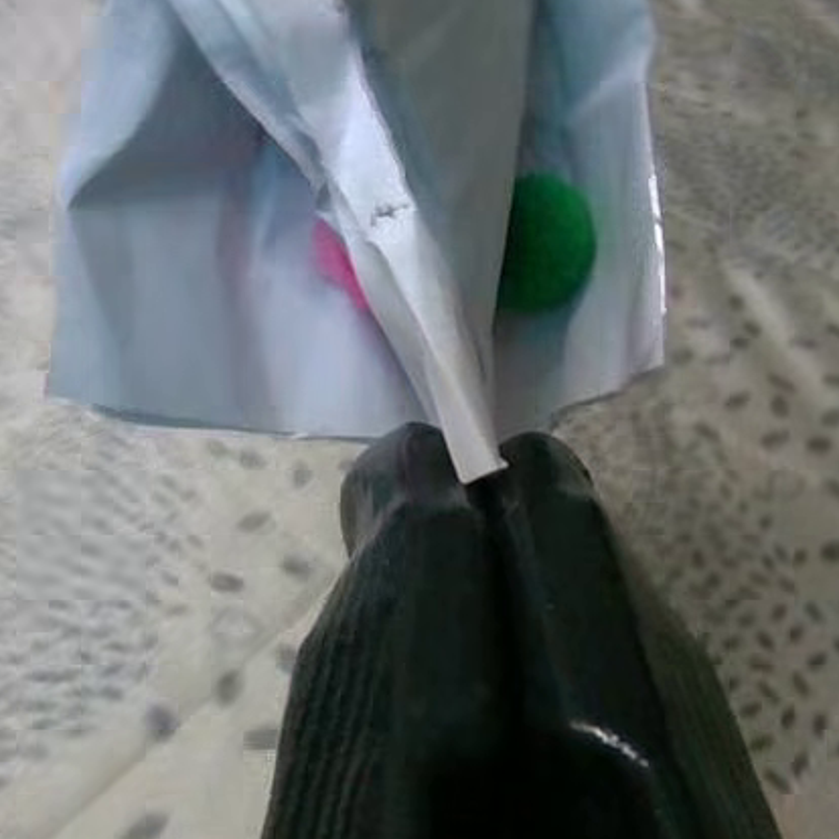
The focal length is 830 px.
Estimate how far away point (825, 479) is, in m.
0.219
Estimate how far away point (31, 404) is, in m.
0.239
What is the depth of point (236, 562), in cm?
20.0
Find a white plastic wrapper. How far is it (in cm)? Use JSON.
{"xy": [371, 92], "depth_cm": 9.1}
